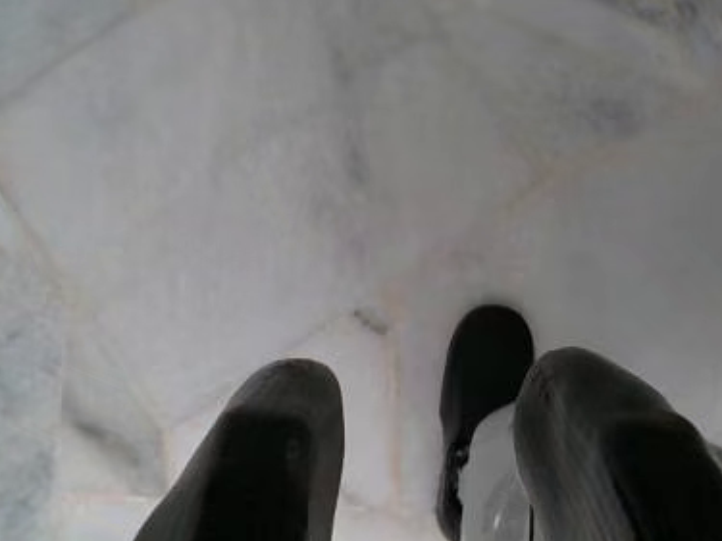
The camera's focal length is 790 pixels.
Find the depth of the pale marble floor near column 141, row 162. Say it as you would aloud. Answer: Twenty-seven inches
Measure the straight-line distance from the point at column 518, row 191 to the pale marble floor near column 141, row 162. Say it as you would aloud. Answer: Thirteen inches
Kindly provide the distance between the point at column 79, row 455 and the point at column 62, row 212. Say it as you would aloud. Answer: Eight inches
